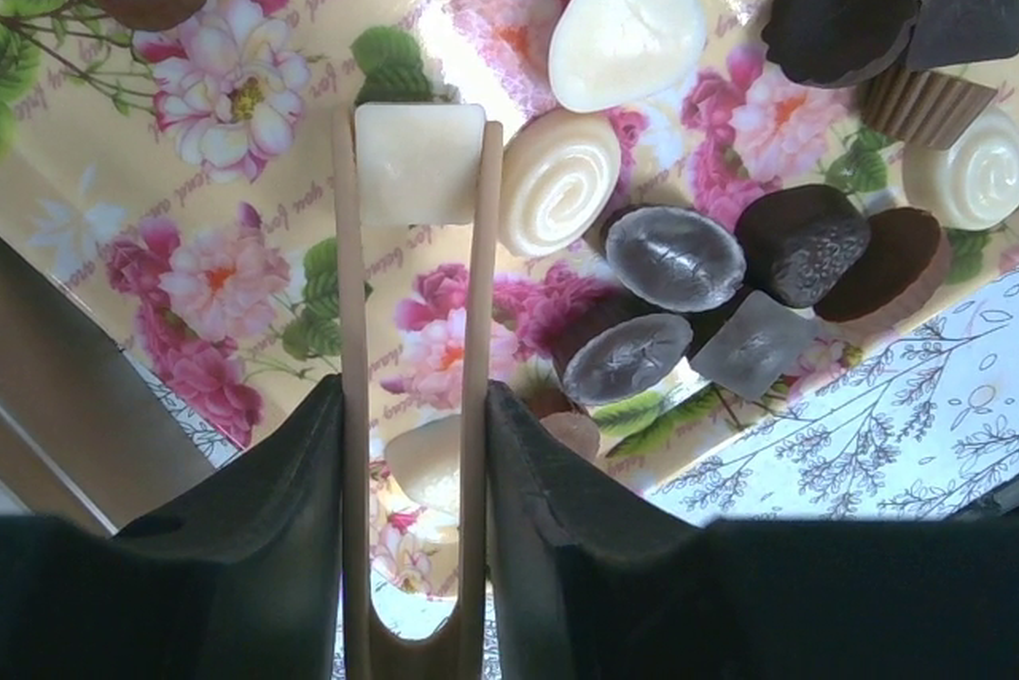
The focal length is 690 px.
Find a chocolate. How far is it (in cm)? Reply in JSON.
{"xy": [804, 233], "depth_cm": 17.3}
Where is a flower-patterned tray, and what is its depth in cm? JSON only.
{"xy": [129, 147], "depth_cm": 15.9}
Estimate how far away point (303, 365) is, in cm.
18.8
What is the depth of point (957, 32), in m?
0.151
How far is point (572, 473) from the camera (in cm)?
9.2
